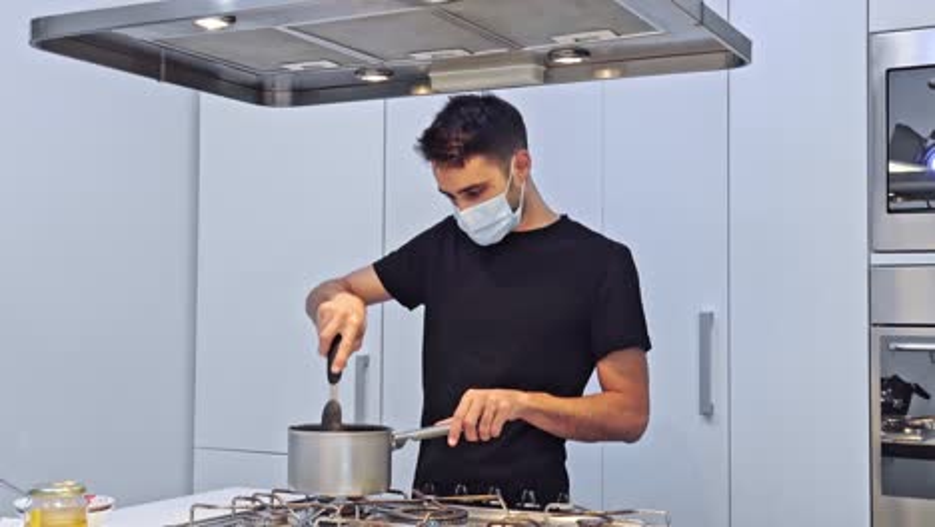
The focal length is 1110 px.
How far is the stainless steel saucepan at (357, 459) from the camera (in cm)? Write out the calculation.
Opposite edges: (287, 433), (447, 433)
True size ≈ 19.3 cm
Size in pixels = 447 − 287 = 160 px
Depth = focal length × true size ÷ size in pixels = 1110 × 19.3 ÷ 160 = 133.9 cm
